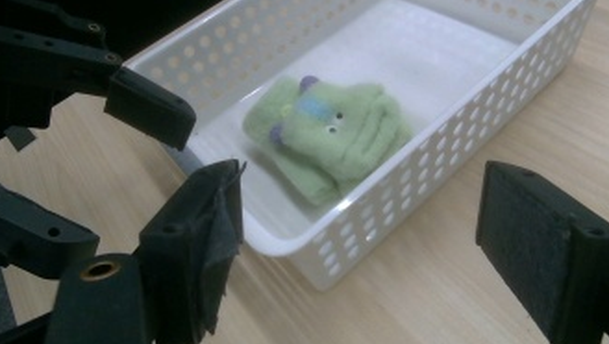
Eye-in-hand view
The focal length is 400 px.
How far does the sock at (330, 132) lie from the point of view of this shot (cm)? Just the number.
26.9

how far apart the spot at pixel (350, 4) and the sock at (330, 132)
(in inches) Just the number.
7.1

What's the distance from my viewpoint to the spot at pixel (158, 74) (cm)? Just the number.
31.2

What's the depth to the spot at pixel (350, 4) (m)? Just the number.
0.383

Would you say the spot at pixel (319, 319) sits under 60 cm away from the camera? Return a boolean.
True

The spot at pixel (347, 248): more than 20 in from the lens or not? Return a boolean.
False

